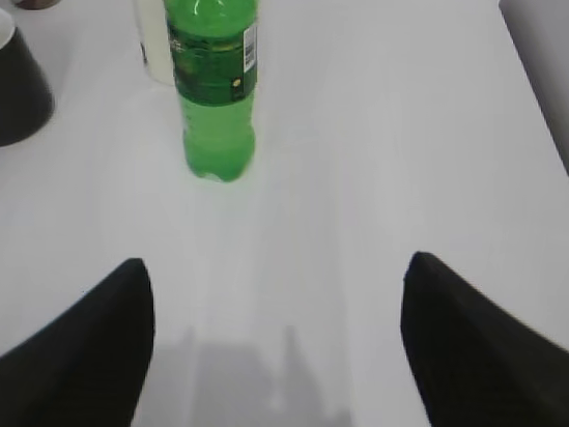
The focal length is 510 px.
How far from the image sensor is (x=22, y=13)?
1.701 feet

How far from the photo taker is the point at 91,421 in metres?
0.088

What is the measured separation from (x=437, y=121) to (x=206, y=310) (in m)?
0.273

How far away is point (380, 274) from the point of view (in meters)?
0.373

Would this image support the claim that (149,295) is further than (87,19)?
No

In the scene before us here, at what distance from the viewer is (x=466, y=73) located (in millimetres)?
508

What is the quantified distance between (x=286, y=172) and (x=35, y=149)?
0.673 feet

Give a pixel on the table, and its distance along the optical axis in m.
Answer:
[387,116], 0.467 m

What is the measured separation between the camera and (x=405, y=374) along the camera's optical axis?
1.089 ft

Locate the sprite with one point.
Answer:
(211, 69)

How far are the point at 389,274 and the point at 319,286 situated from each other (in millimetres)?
53

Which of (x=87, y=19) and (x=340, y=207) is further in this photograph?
(x=87, y=19)

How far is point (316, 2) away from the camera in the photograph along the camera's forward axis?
0.558 meters

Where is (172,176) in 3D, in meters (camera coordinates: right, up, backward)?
(-0.091, 0.030, -0.412)

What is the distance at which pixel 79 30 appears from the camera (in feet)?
1.666

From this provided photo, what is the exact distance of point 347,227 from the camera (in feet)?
1.294

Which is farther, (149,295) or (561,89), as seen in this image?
(561,89)

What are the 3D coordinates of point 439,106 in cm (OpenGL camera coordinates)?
(14.7, 10.2, -47.9)

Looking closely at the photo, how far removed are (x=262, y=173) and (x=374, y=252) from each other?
11.2cm
